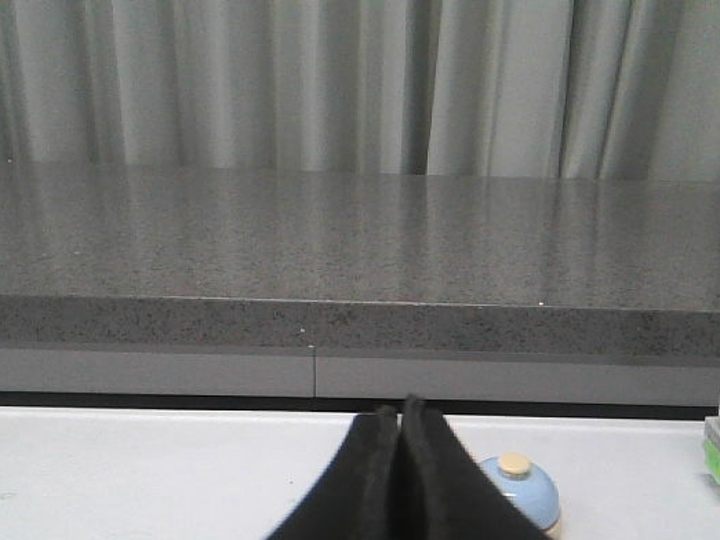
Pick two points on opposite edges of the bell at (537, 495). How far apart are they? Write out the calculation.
Actual span ≈ 5.0 cm
Edges: (498, 456), (559, 517)
Span in pixels = √((559 − 498)² + (517 − 456)²) = 86 px
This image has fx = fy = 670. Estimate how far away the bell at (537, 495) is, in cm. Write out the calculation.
Distance from the camera = focal length × actual span ÷ span in pixels = 670 × 5.0 ÷ 86 = 39.0 cm
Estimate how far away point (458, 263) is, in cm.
62.2
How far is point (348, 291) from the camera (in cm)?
53.8
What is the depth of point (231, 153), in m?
1.104
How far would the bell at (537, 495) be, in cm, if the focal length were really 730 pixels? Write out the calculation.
Distance from the camera = focal length × actual span ÷ span in pixels = 730 × 5.0 ÷ 86 = 42.4 cm
